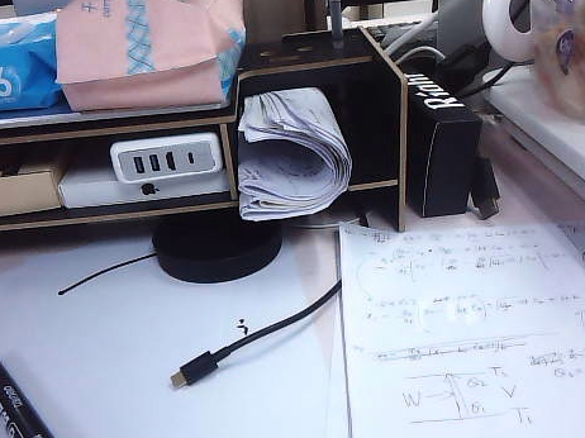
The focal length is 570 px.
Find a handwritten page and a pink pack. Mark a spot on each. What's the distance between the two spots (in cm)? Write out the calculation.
Handwritten page: pixel (515, 353), depth ≈ 32.3 cm
Pink pack: pixel (152, 39), depth ≈ 37.7 cm
Gap in the image plane ≈ 29.1 cm
Depth gap = 37.7 − 32.3 = 5.4 cm
Distance = √(gap in the image plane² + depth gap²) = √(29.1² + 5.4²) = 29.6 cm
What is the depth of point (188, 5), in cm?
38.2
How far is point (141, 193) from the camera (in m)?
0.438
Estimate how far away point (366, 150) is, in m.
0.473
